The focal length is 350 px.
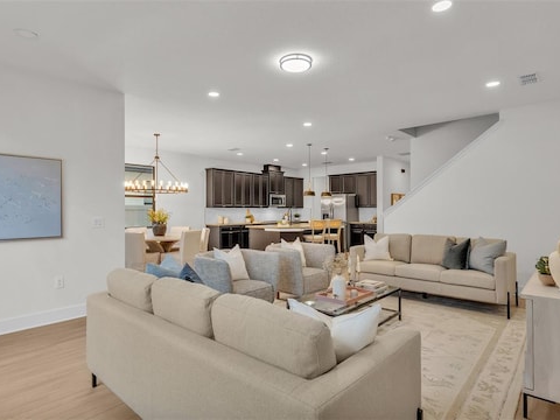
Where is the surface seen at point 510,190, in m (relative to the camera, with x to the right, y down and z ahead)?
(3.19, -0.27, 4.90)

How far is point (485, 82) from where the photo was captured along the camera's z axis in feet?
12.8

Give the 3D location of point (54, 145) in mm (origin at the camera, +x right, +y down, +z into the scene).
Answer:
(-2416, -693, 3701)

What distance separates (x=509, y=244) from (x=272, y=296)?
3535mm

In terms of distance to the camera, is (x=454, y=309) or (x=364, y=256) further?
(x=364, y=256)

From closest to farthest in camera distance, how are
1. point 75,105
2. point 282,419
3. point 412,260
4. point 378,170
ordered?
point 282,419 → point 75,105 → point 412,260 → point 378,170

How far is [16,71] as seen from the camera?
3.47 meters

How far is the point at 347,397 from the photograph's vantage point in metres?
1.21

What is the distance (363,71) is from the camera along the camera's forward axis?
3.57m

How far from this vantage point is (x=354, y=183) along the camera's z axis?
1046cm

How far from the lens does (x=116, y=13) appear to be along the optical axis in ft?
8.17

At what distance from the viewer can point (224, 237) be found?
29.1 feet

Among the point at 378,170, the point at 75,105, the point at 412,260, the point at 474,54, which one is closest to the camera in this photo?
the point at 474,54

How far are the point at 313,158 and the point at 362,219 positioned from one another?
8.62ft

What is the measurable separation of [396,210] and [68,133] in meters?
4.97

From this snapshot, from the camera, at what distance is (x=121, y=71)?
3510 mm

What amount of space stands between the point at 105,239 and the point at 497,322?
14.6 ft

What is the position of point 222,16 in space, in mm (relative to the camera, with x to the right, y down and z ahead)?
(-421, -1405, 2538)

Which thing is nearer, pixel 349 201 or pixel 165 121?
pixel 165 121

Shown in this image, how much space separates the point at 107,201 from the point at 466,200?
16.3ft

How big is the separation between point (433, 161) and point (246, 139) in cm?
344

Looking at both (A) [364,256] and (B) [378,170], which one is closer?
(A) [364,256]

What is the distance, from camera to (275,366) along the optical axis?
1.34 meters
